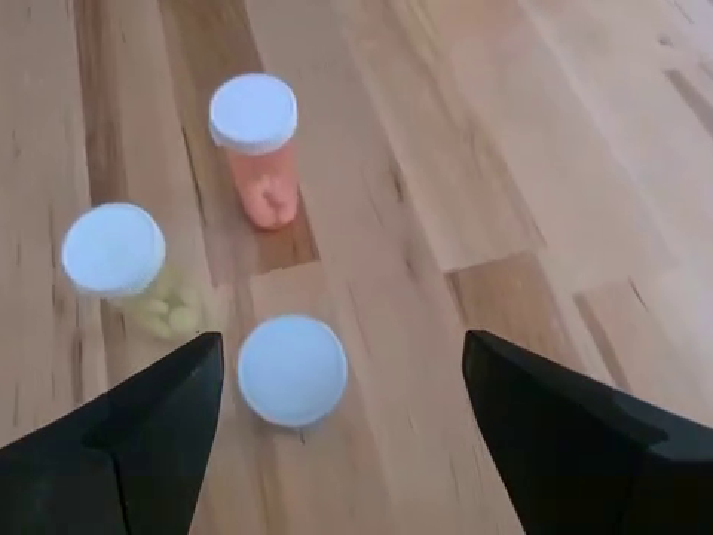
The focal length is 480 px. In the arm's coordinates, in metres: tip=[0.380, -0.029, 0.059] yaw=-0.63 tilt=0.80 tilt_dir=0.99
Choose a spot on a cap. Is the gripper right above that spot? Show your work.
Cap: pixel (291, 361)
Where the gripper would land: (352, 354)
Error right in the picture ≈ -0.015 m
Error up in the picture ≈ -0.002 m
Picture right, in the arm's axes = (cos(yaw), sin(yaw)) = (cos(-0.63), sin(-0.63)) = (0.808, -0.589)
Picture up, in the arm's axes = (-sin(yaw), cos(yaw)) = (0.589, 0.808)
Move = error right · picture right + error up · picture up = -0.015 · (0.808, -0.589) + (-0.002) · (0.589, 0.808) = (-0.013, 0.007) m
New position = tip + move = (0.380, -0.029) + (-0.013, 0.007) = (0.367, -0.022) m
Distance to move = √((-0.013)² + 0.007²) = 0.015 m
Lined up (within 0.02 m)? 0.015 < 0.02, so yes
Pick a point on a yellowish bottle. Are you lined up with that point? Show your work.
Yellowish bottle: pixel (118, 268)
Where the gripper would land: (352, 354)
Error right in the picture ≈ -0.060 m
Error up in the picture ≈ 0.022 m
Picture right, in the arm's axes = (cos(yaw), sin(yaw)) = (cos(-0.63), sin(-0.63)) = (0.808, -0.589)
Picture up, in the arm's axes = (-sin(yaw), cos(yaw)) = (0.589, 0.808)
Move = error right · picture right + error up · picture up = -0.060 · (0.808, -0.589) + 0.022 · (0.589, 0.808) = (-0.036, 0.053) m
New position = tip + move = (0.380, -0.029) + (-0.036, 0.053) = (0.344, 0.024) m
Distance to move = √((-0.036)² + 0.053²) = 0.064 m
Lined up (within 0.02 m)? 0.064 ≥ 0.02, so no
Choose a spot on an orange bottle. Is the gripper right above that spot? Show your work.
Orange bottle: pixel (253, 112)
Where the gripper would land: (352, 354)
Error right in the picture ≈ -0.026 m
Error up in the picture ≈ 0.071 m
Picture right, in the arm's axes = (cos(yaw), sin(yaw)) = (cos(-0.63), sin(-0.63)) = (0.808, -0.589)
Picture up, in the arm's axes = (-sin(yaw), cos(yaw)) = (0.589, 0.808)
Move = error right · picture right + error up · picture up = -0.026 · (0.808, -0.589) + 0.071 · (0.589, 0.808) = (0.021, 0.073) m
New position = tip + move = (0.380, -0.029) + (0.021, 0.073) = (0.401, 0.044) m
Distance to move = √(0.021² + 0.073²) = 0.076 m
Lined up (within 0.02 m)? 0.076 ≥ 0.02, so no
